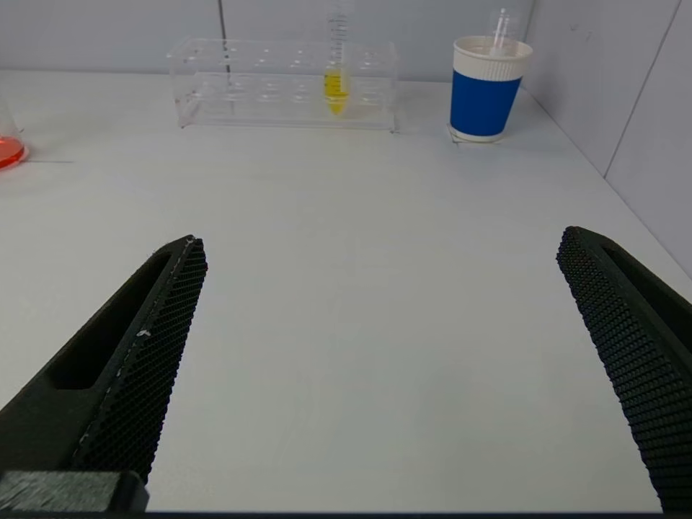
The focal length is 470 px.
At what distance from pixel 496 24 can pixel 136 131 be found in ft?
1.556

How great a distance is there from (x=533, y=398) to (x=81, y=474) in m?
0.236

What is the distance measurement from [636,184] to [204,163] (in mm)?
388

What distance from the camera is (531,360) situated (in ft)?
0.885

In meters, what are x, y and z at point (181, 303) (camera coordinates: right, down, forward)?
(-0.037, 0.010, 0.106)

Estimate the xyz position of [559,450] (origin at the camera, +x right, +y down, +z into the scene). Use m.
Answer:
(0.104, 0.093, 0.226)

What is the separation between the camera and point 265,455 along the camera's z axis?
22.0 cm

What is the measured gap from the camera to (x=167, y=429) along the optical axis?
22.8cm

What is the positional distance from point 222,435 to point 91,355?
0.159 meters

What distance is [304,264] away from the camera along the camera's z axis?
1.092 feet

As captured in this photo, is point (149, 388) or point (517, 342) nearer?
point (149, 388)

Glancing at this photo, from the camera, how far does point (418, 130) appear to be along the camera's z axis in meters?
0.521

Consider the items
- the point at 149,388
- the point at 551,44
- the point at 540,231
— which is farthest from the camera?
the point at 551,44

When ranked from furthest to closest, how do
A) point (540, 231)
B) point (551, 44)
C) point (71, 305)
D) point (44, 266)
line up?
1. point (551, 44)
2. point (540, 231)
3. point (44, 266)
4. point (71, 305)

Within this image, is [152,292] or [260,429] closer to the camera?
[152,292]

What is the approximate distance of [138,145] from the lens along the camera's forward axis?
474 millimetres

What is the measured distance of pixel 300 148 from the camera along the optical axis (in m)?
0.479

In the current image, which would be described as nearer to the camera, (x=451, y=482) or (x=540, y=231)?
(x=451, y=482)

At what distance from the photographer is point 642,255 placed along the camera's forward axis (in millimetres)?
356

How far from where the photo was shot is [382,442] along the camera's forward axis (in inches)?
8.94

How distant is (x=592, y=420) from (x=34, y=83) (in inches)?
28.14

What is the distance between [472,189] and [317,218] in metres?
0.148

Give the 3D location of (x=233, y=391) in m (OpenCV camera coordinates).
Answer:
(-0.060, 0.070, 0.248)
